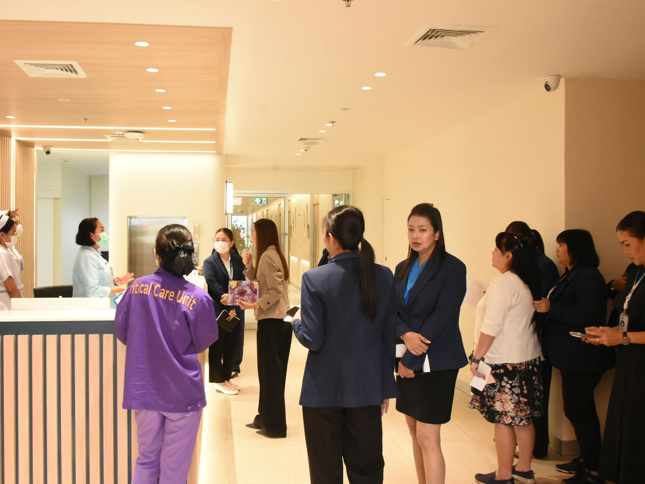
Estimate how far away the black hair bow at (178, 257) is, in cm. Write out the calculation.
Edges: (176, 240), (176, 275)
True size ≈ 16.2 cm
Size in pixels = 275 − 240 = 35 px
Focal length ≈ 630 px
Distance from the camera = focal length × true size / size in pixels = 630 × 16.2 / 35 = 291.6 cm
